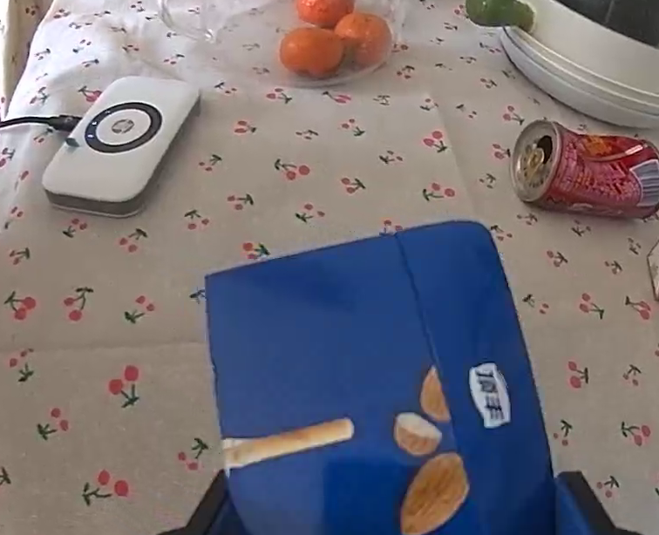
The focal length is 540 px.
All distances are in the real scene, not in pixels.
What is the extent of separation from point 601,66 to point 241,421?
13.53 inches

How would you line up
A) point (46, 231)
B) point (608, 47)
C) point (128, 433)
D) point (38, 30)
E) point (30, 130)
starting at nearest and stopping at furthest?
point (128, 433), point (46, 231), point (30, 130), point (608, 47), point (38, 30)

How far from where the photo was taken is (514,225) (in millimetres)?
277

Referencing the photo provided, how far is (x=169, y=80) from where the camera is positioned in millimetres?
291

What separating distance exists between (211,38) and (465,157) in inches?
7.03

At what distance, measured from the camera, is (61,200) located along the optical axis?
0.241 meters

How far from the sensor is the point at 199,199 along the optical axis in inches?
10.12

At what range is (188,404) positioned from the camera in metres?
0.197

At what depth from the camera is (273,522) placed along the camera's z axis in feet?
0.316

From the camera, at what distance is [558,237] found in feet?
0.905

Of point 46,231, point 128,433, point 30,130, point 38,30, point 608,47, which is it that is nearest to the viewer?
point 128,433

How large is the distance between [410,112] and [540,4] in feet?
0.435

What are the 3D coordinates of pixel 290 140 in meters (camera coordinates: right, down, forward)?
(-0.022, -0.070, 0.289)

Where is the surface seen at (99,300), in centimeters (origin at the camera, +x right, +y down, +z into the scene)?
(-10.0, 1.1, 21.8)

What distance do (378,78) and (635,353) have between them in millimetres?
231

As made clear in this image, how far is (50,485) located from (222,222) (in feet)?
0.457

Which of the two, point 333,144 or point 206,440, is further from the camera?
point 333,144

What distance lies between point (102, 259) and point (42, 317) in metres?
0.039

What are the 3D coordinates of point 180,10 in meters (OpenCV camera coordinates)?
(-0.116, -0.197, 0.363)

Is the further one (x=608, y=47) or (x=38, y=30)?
(x=38, y=30)

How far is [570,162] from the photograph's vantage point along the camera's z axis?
10.17 inches

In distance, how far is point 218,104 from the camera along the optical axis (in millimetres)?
302
